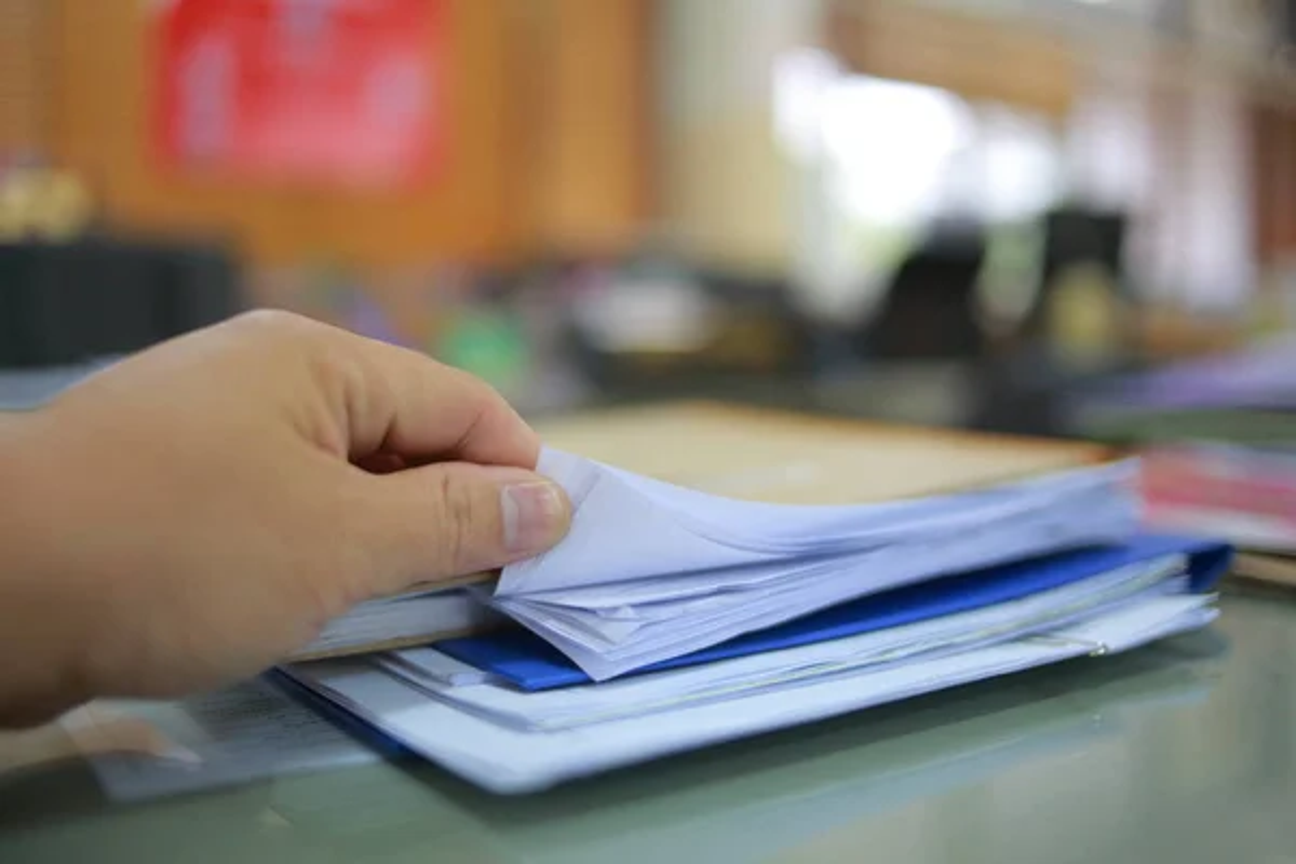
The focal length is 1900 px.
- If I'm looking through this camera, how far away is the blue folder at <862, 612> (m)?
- 0.546 meters
